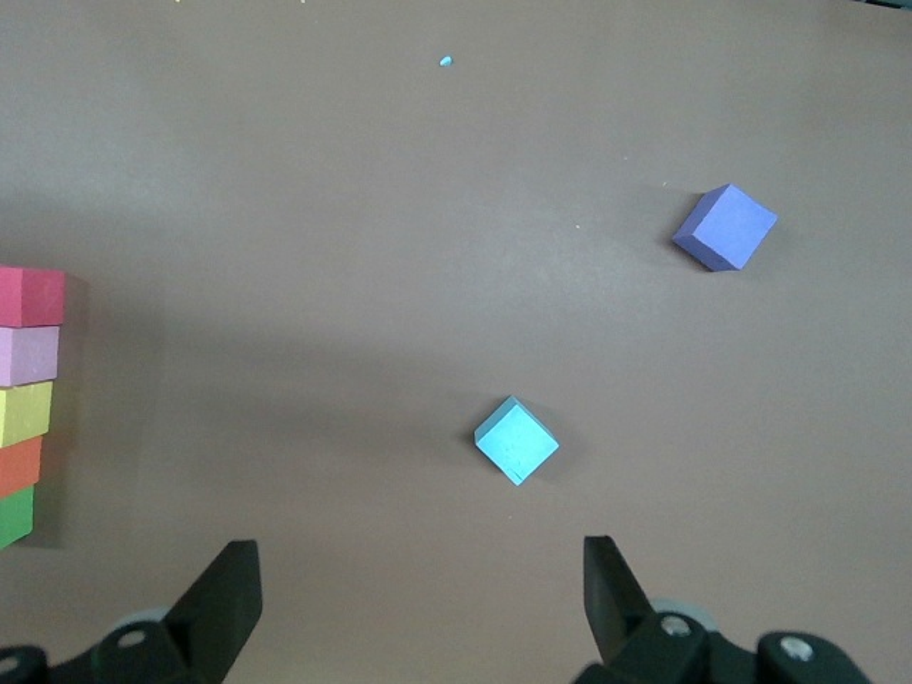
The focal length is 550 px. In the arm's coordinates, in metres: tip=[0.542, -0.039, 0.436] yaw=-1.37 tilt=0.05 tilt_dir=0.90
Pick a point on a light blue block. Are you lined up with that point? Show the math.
Light blue block: at (510, 438)
Spot straight below the gripper: (459, 368)
Offset right in the picture ≈ 0.052 m
Offset up in the picture ≈ -0.065 m
Picture right, in the arm's axes = (cos(yaw), sin(yaw)) = (cos(-1.37), sin(-1.37)) = (0.199, -0.980)
Picture up, in the arm's axes = (-sin(yaw), cos(yaw)) = (0.980, 0.199)
Move = offset right × picture right + offset up × picture up = 0.052 × (0.199, -0.980) + (-0.065) × (0.980, 0.199) = (-0.053, -0.064) m
Target = tip + move = (0.542, -0.039) + (-0.053, -0.064) = (0.489, -0.103) m
Length of the move = √((-0.053)² + (-0.064)²) = 0.083 m
Lined up (within 0.02 m)? 0.083 ≥ 0.02, so no
